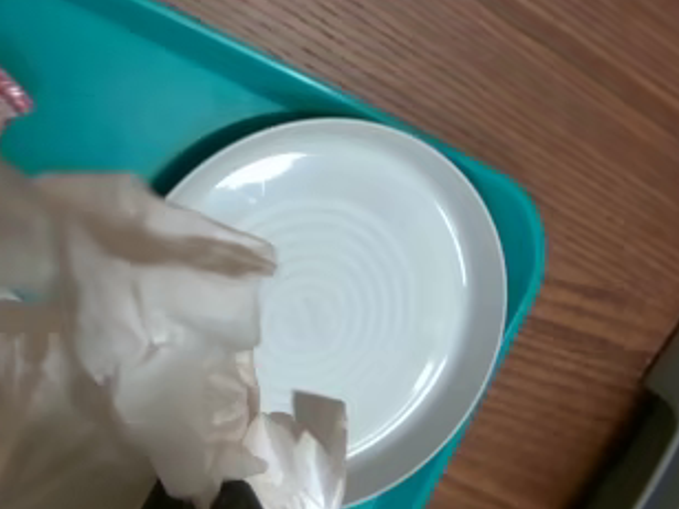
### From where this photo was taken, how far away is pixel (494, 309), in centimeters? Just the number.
35.5

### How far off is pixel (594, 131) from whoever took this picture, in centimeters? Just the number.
37.9

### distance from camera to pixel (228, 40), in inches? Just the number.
11.0

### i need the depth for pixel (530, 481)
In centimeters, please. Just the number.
42.4

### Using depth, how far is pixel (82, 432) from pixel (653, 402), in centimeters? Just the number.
40.6

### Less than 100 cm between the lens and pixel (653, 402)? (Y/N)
Y

